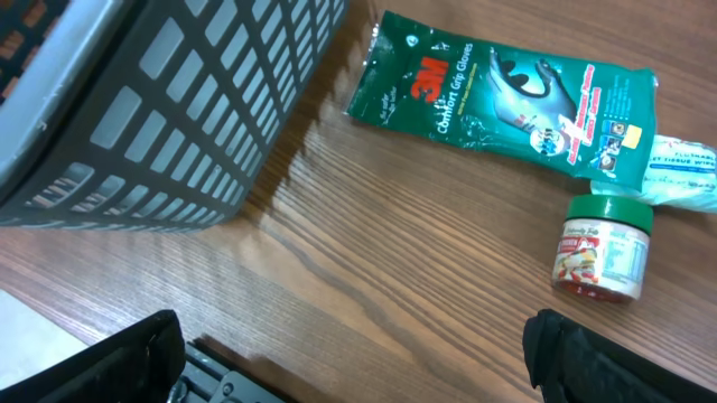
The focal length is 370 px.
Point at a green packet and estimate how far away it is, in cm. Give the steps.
Pixel: (556, 111)
Endpoints: (365, 68), (655, 132)
Size in the image = √((655 − 365)² + (132 − 68)²) = 297 px
Real size ≈ 29.6 cm
Distance = focal length × real size ÷ size in the image = 370 × 29.6 ÷ 297 = 36.9 cm
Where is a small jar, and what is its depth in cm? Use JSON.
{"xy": [598, 270], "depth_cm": 30.4}
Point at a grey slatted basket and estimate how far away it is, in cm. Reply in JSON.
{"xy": [140, 158], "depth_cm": 18.1}
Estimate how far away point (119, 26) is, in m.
0.122
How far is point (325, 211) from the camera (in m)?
0.384
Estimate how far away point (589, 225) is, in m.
0.316
